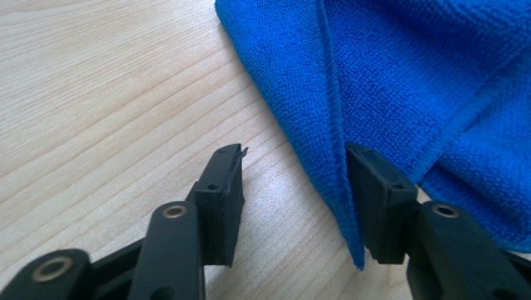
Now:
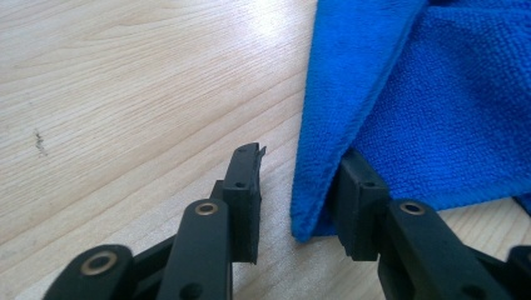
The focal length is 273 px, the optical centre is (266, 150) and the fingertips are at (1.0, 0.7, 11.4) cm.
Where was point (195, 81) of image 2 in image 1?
[99, 70]
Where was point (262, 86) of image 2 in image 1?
[169, 72]
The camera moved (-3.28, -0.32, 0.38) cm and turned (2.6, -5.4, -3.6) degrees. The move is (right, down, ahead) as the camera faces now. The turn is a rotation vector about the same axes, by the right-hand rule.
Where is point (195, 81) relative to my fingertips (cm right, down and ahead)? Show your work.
In image 1: (99, 70)
Lens distortion: small
With the camera's turn undone = (99, 70) rotated by (-2.6, 5.4, 3.6) degrees = (139, 78)
Disparity in x = 139 - 195 = -56 px
Pixels from centre = 139 - 266 = -127 px
Depth = (focal length * move right - pixels from centre * move ahead) / disparity = (273 * (-3.28) - (-127) * 0.38) / (-56) = (-895.44 - (-48.26)) / (-56) = -847.18 / (-56) = 15.1 cm
Right of the camera = (x - centre x) * depth / focal length = (195 - 266) * 15.1 / 273 = -3.9 cm
Down from the camera = (y - centre y) * depth / focal length = (81 - 150) * 15.1 / 273 = -3.8 cm
From the fingertips = (right, down, depth) - fingertips = (-3.9, -3.8, 15.1) - (1.0, 0.7, 11.4) = (-4.9, -4.5, 3.7) cm
Between the fingers? no
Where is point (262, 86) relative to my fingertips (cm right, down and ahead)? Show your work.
In image 1: (169, 72)
Lens distortion: small
With the camera's turn undone = (169, 72) rotated by (-2.6, 5.4, 3.6) degrees = (203, 82)
Disparity in x = 203 - 262 = -59 px
Pixels from centre = 203 - 266 = -63 px
Depth = (focal length * move right - pixels from centre * move ahead) / disparity = (273 * (-3.28) - (-63) * 0.38) / (-59) = (-895.44 - (-23.94)) / (-59) = -871.5 / (-59) = 14.8 cm
Right of the camera = (x - centre x) * depth / focal length = (262 - 266) * 14.8 / 273 = -0.2 cm
Down from the camera = (y - centre y) * depth / focal length = (86 - 150) * 14.8 / 273 = -3.5 cm
From the fingertips = (right, down, depth) - fingertips = (-0.2, -3.5, 14.8) - (1.0, 0.7, 11.4) = (-1.2, -4.2, 3.4) cm
Between the fingers? no
